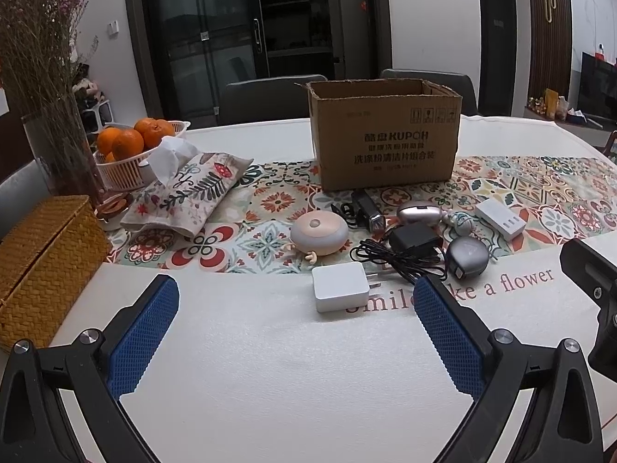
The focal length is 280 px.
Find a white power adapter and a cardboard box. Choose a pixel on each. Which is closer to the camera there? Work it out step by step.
White power adapter: pixel (341, 285), depth ≈ 26.8 cm
Cardboard box: pixel (377, 132), depth ≈ 39.2 cm
Compare the depths: 26.8 < 39.2
Closer to the camera: white power adapter
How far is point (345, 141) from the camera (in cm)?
40.0
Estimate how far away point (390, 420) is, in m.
0.165
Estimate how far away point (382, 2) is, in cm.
122.9
